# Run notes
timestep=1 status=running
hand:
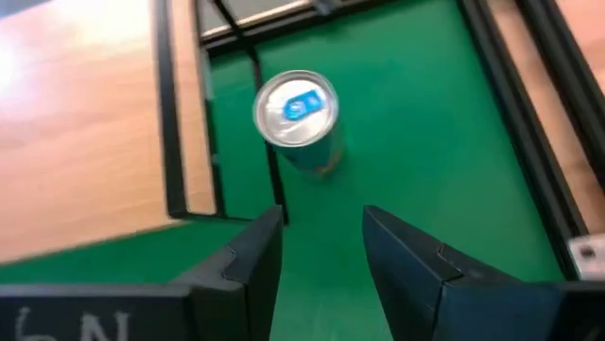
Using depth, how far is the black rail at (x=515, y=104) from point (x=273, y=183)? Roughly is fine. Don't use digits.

twenty-five centimetres

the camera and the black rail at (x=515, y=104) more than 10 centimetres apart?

yes

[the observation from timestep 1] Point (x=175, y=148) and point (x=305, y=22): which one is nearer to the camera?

point (x=175, y=148)

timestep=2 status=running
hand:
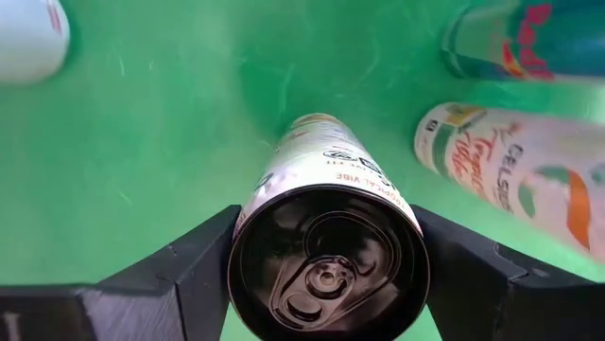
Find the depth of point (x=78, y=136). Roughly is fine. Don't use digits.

twenty-one centimetres

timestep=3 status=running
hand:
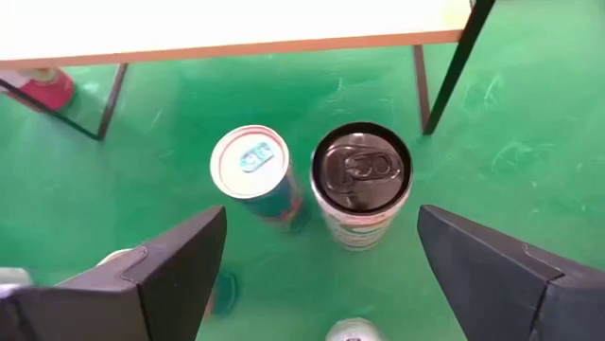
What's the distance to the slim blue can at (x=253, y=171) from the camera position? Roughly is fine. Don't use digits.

twenty centimetres

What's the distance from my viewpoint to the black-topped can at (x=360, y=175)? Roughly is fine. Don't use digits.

seventeen centimetres

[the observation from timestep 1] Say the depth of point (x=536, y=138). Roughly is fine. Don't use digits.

twenty-seven centimetres

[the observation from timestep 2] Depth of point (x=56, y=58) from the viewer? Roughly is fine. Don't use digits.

eighteen centimetres

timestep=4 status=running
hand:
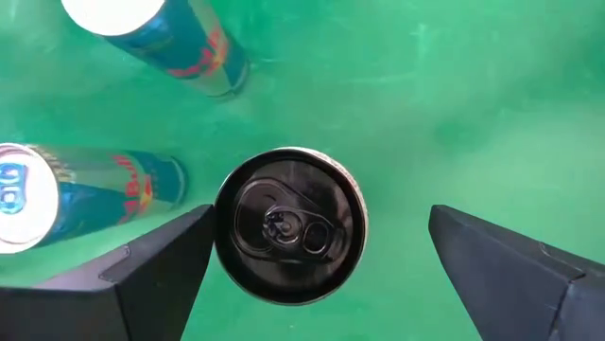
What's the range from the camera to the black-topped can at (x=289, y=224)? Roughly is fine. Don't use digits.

ten centimetres

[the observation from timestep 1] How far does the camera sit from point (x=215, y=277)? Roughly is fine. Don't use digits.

six centimetres

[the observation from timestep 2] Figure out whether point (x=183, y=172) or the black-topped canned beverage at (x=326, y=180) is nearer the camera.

the black-topped canned beverage at (x=326, y=180)

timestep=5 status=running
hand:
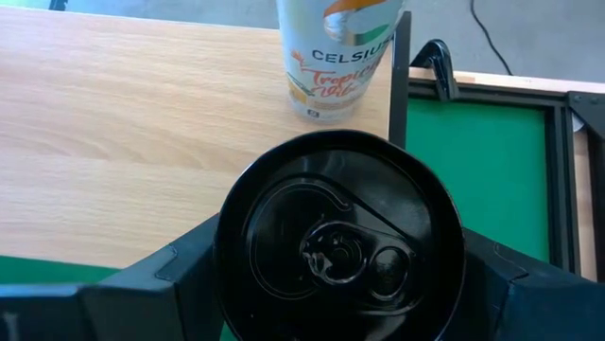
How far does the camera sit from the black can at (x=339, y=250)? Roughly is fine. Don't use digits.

eight centimetres

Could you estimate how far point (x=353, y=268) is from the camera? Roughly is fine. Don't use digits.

eight centimetres

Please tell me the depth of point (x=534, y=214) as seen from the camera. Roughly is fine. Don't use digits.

thirty-seven centimetres

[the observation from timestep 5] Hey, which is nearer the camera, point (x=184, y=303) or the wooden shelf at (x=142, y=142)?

point (x=184, y=303)

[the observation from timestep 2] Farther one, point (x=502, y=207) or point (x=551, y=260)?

point (x=551, y=260)

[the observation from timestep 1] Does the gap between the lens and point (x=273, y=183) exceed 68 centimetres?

no

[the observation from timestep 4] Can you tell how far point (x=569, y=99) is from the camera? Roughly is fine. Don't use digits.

twenty-four centimetres

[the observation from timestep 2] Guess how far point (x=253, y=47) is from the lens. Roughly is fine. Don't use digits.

twenty-one centimetres

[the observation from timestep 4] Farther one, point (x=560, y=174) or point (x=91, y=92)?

point (x=91, y=92)

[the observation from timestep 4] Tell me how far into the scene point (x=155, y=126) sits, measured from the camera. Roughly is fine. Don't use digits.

twenty-eight centimetres

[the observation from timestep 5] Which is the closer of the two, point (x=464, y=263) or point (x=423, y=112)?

point (x=464, y=263)

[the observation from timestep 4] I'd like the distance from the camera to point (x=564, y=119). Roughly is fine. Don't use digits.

twenty-four centimetres

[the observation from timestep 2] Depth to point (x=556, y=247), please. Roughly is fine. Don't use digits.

thirty centimetres

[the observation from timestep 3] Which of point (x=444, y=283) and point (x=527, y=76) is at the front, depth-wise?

point (x=444, y=283)

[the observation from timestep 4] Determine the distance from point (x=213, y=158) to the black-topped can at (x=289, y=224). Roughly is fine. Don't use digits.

nineteen centimetres

